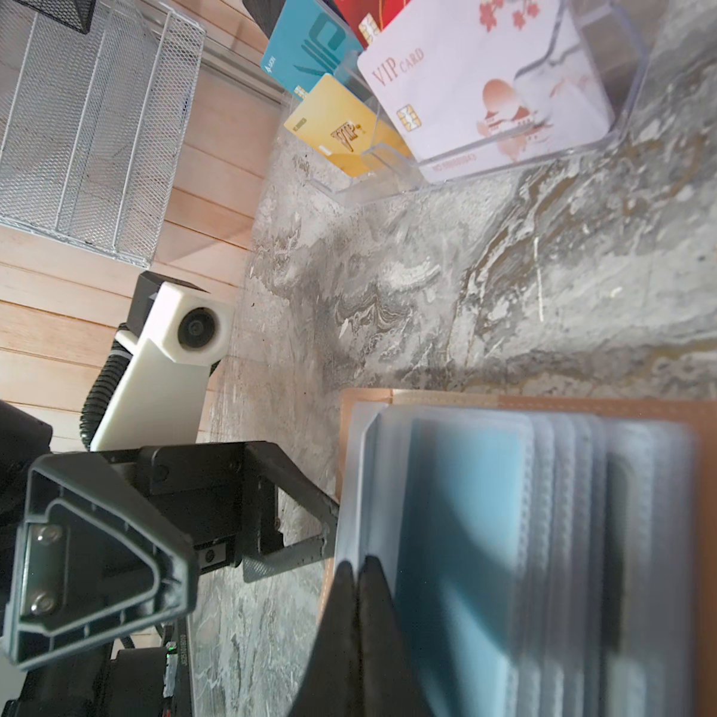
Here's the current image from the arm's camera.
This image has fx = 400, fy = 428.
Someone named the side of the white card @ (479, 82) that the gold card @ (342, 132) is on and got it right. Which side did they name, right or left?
left
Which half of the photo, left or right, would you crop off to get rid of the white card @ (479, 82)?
right
